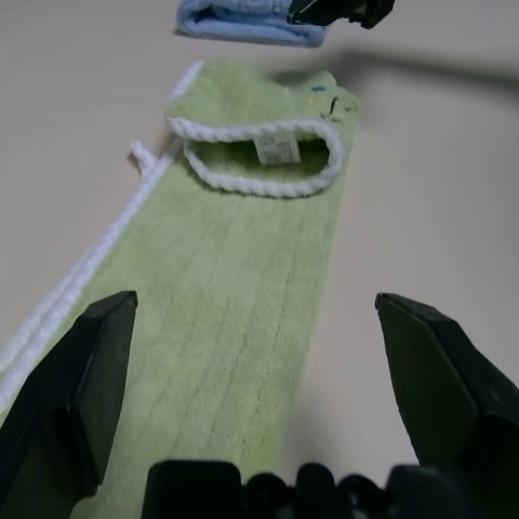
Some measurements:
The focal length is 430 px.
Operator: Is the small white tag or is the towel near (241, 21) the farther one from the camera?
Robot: The towel.
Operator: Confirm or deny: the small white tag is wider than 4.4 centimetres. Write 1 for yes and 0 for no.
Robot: 0
